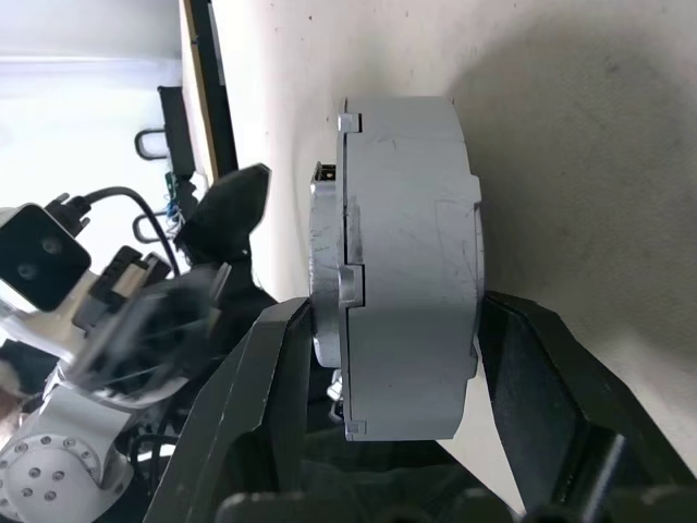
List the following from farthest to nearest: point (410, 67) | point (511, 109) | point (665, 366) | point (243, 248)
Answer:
point (243, 248), point (410, 67), point (511, 109), point (665, 366)

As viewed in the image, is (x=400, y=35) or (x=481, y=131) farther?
(x=400, y=35)

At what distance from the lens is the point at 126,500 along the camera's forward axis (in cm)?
26.6

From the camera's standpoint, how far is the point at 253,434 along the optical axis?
0.202 feet

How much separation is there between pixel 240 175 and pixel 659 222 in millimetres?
174

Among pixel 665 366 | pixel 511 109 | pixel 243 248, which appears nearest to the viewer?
pixel 665 366

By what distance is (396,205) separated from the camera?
0.088m

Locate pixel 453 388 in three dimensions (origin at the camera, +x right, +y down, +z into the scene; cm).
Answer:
(2.4, 2.7, 9.5)

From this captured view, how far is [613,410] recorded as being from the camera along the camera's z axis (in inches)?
2.50

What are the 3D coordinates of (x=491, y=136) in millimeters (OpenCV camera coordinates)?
(39, -34, 113)

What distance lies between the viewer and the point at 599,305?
9.2cm

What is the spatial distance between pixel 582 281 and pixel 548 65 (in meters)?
0.048

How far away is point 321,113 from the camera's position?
242 millimetres

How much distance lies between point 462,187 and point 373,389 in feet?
0.157

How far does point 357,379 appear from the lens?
94mm

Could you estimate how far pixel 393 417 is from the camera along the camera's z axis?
10.2cm

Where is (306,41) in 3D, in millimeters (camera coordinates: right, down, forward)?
(-21, -126, 243)

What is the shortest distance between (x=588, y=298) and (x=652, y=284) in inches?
0.53

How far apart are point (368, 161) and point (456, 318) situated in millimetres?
38

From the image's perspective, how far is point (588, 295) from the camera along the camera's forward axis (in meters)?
0.094

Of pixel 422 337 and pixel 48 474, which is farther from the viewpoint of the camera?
pixel 48 474

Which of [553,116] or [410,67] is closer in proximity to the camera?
[553,116]

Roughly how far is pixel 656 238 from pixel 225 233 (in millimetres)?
177
